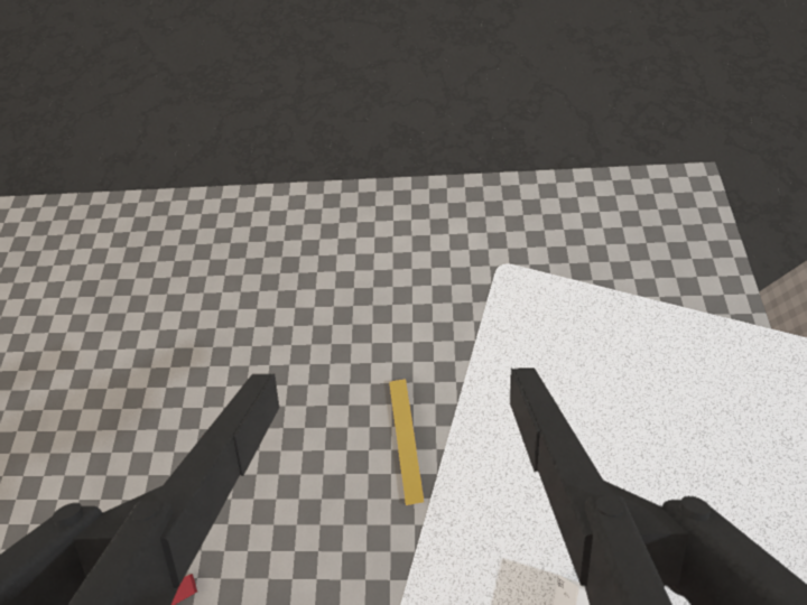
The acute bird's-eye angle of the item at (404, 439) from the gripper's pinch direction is 82°.
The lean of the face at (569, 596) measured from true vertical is 0°.
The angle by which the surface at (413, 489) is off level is 0°.
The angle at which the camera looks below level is 66°.
